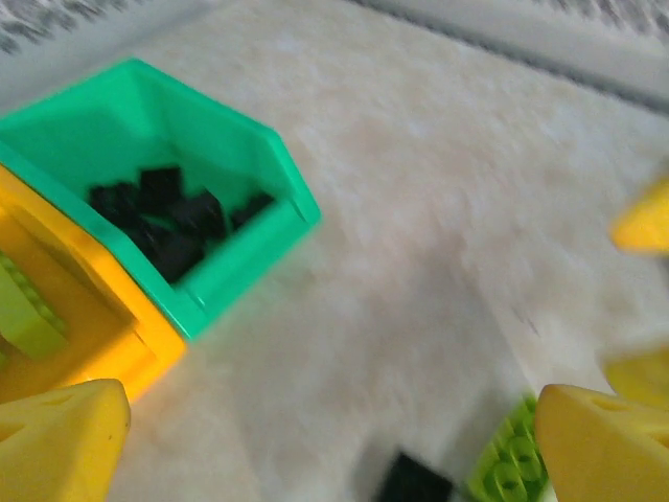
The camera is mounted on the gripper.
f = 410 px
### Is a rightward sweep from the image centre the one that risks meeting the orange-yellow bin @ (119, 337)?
no

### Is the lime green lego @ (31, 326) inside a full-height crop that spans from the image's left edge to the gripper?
yes

